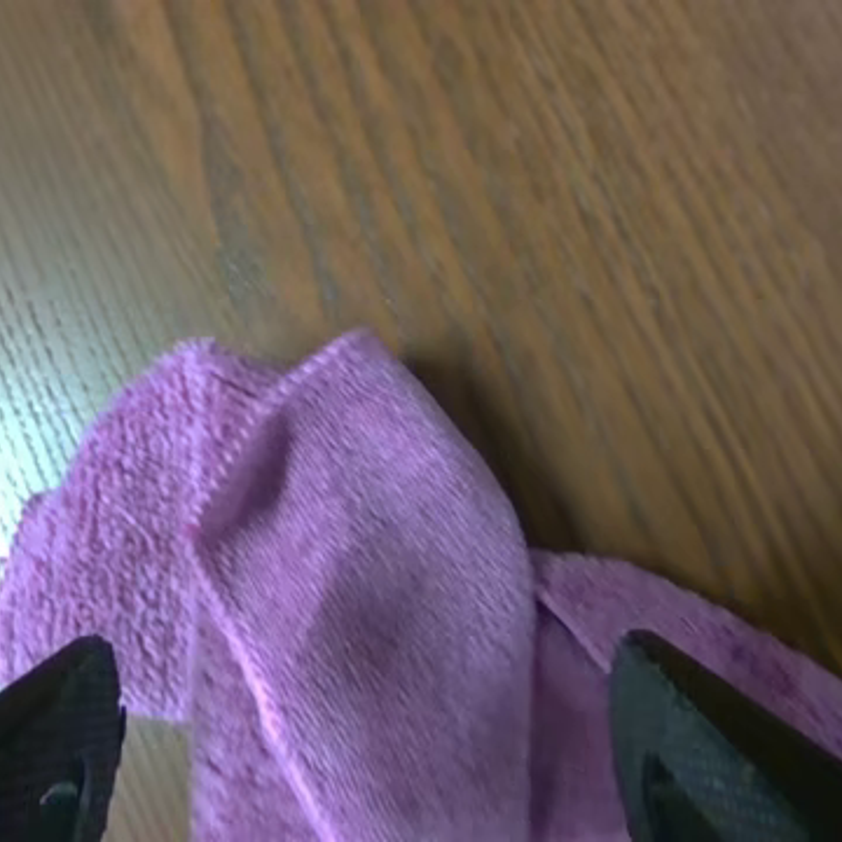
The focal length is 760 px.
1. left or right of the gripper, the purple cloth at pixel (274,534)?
left
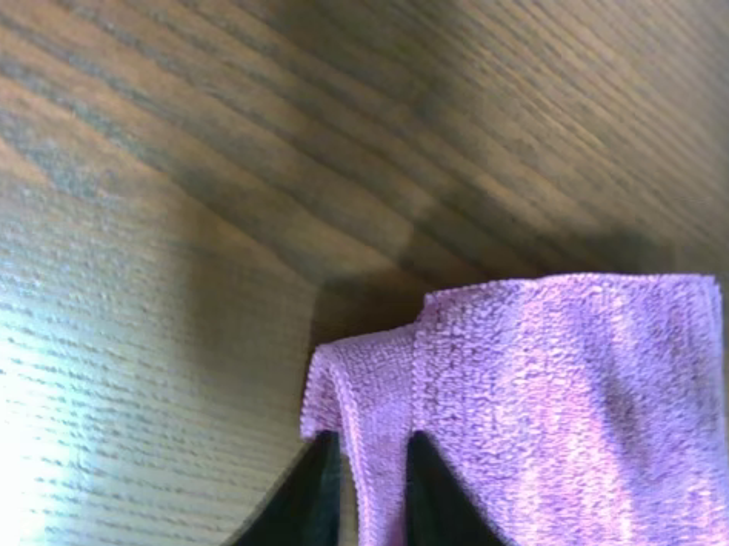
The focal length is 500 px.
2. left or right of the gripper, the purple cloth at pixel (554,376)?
right
